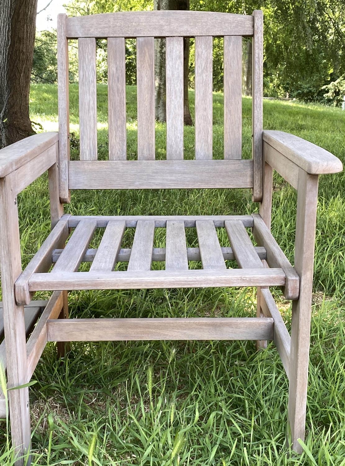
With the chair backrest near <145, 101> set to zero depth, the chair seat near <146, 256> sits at -30 cm.
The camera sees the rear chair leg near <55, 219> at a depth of 185 cm.
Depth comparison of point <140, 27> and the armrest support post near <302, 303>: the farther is point <140, 27>.
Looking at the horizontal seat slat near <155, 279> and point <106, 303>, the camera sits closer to the horizontal seat slat near <155, 279>.
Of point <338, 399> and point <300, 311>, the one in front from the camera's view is point <300, 311>.
